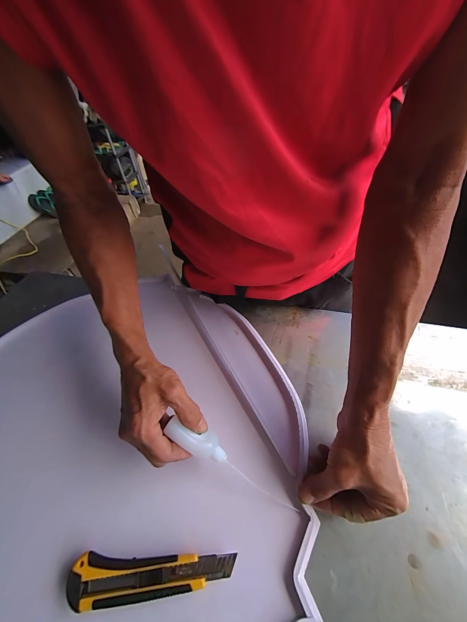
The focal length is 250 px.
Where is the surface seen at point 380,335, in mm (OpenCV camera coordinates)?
(147, 25, 255)

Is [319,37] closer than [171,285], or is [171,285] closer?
[319,37]

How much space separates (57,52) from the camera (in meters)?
0.163

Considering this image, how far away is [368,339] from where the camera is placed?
10.52 inches

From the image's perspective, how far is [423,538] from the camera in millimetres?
263

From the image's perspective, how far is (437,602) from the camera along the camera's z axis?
0.763ft

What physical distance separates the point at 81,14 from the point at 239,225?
0.550 feet

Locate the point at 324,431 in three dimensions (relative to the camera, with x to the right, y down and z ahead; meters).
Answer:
(0.122, 0.164, 0.336)

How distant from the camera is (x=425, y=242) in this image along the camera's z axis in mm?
238

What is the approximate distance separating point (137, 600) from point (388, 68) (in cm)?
48.3

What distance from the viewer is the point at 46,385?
424 mm

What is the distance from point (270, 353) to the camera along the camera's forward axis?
40.8 cm

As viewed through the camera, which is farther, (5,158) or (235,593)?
(5,158)

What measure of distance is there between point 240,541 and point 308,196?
37.3 cm

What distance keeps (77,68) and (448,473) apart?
20.43 inches

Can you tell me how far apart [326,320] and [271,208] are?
0.886 ft

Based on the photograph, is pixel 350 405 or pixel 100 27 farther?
pixel 350 405

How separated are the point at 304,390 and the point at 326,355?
0.250 feet

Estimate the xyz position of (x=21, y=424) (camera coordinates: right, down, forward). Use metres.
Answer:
(-0.342, 0.184, 0.394)

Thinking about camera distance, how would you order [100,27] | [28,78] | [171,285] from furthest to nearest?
[171,285] > [28,78] > [100,27]

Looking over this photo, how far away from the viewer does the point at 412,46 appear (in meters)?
0.168

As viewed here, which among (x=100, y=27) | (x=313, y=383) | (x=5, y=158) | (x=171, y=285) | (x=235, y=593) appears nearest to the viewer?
(x=100, y=27)

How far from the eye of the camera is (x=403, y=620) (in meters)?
0.227
